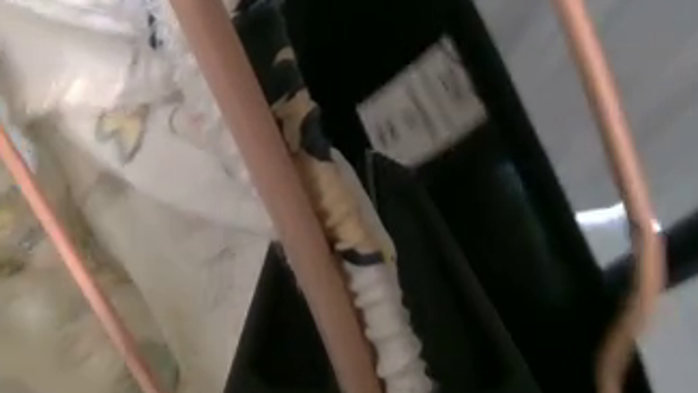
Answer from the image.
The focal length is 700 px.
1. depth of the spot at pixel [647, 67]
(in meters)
1.003 m
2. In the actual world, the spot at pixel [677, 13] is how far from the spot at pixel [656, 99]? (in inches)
7.1 in
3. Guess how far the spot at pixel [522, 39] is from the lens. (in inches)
39.4 in
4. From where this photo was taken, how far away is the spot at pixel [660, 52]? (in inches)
38.2 in
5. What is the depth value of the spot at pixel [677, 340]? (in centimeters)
127.3 cm
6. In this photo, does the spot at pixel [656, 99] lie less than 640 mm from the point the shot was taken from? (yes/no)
No
